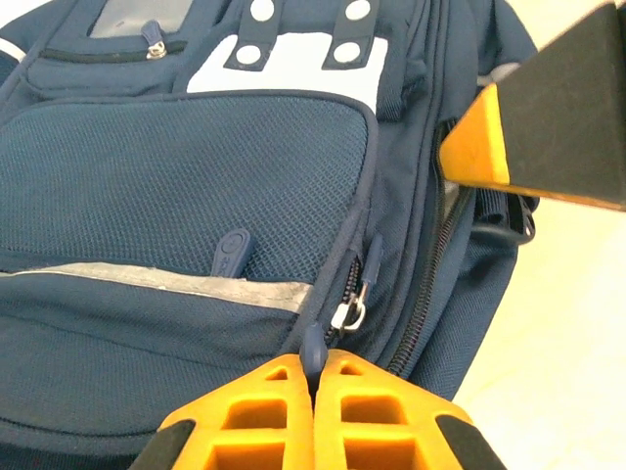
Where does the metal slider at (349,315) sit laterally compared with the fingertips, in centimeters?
Right by 1.1 cm.

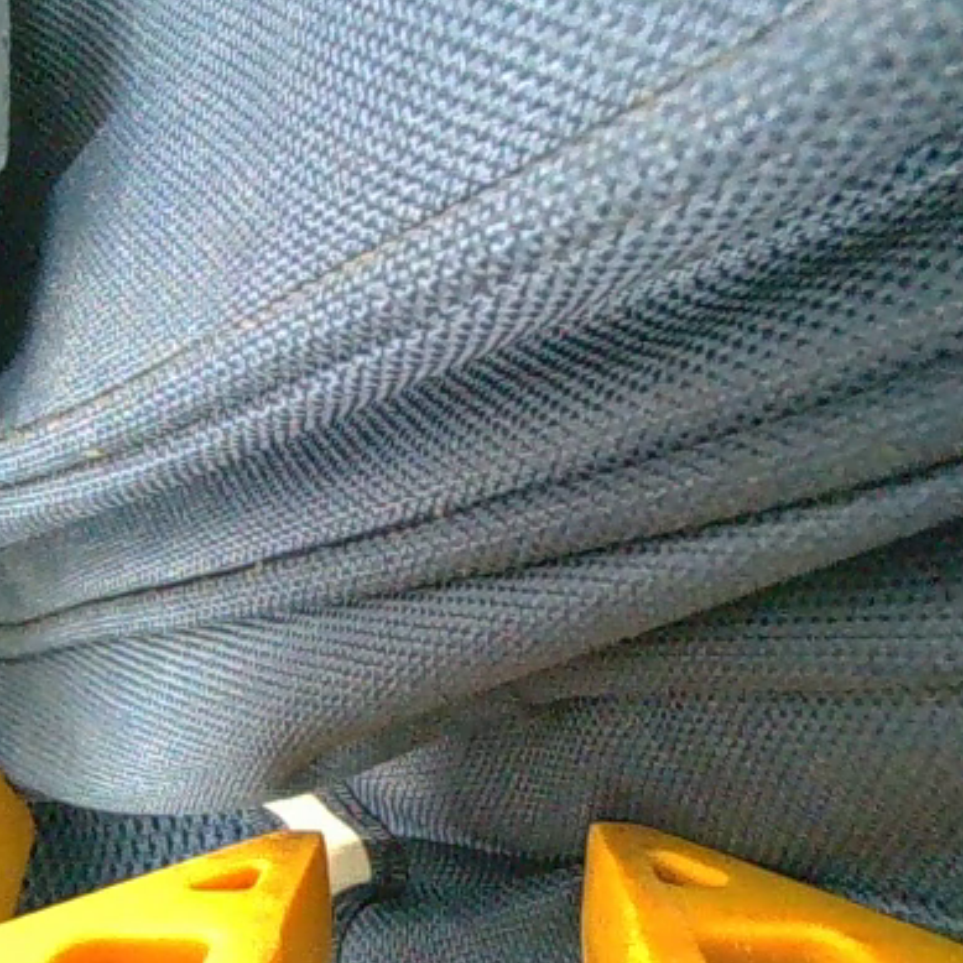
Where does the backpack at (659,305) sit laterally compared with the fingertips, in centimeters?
Right by 1.0 cm.

